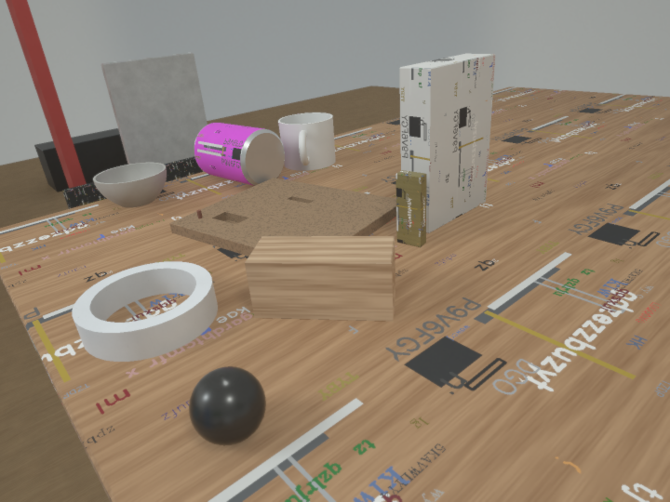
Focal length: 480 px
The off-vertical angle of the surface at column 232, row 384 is 67°.
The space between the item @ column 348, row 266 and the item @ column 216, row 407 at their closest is 8.7 cm.
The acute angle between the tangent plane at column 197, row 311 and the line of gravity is 1°.
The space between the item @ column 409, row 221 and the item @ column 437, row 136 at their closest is 2.0 cm.
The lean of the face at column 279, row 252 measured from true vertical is 90°.
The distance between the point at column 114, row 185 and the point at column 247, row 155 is 15.8 cm.
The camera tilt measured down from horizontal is 27°.
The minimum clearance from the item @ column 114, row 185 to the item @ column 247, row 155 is 4.9 cm.
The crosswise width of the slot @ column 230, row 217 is 1.9 cm.
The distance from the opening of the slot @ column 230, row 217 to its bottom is 0.9 cm.
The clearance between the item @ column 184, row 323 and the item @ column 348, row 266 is 3.1 cm.
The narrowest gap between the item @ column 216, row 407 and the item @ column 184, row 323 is 7.6 cm.
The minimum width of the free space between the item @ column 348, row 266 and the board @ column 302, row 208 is 2.2 cm.
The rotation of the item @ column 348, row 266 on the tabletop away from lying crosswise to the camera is 9°.
